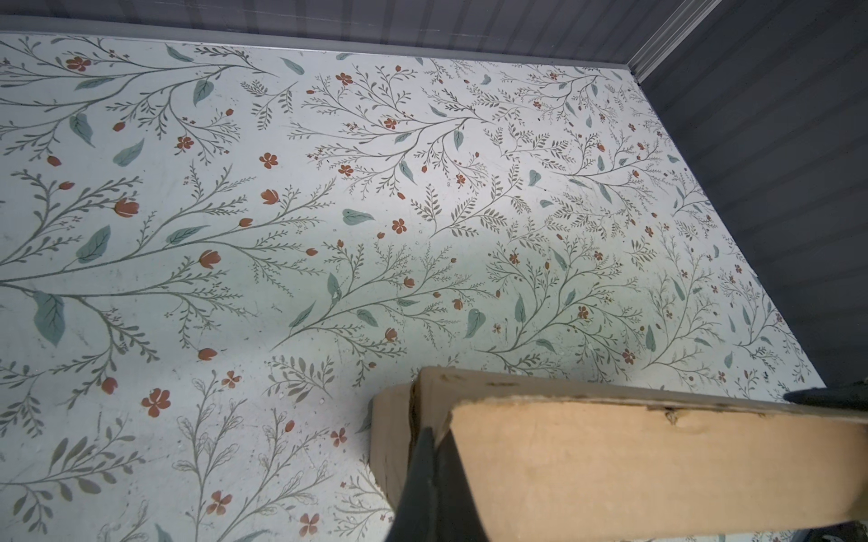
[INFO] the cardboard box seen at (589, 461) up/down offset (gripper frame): down 1.5 in
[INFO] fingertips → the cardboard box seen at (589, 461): 3.1 in
